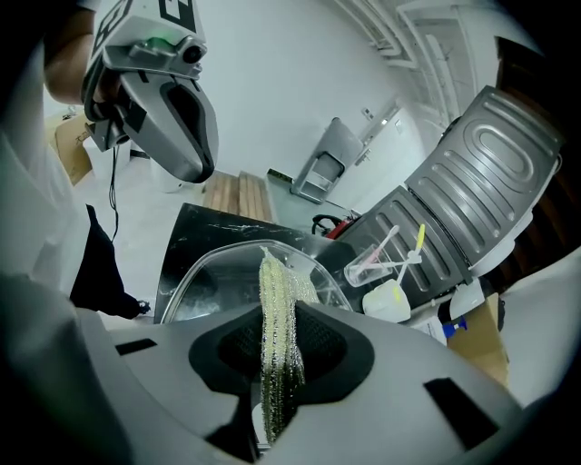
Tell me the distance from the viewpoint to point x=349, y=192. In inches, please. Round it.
97 in
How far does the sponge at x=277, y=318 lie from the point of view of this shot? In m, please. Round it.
0.08 m
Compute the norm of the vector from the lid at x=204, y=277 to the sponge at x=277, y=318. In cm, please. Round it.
12 cm
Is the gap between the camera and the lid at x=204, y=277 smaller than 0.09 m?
No
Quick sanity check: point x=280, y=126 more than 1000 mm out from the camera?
Yes
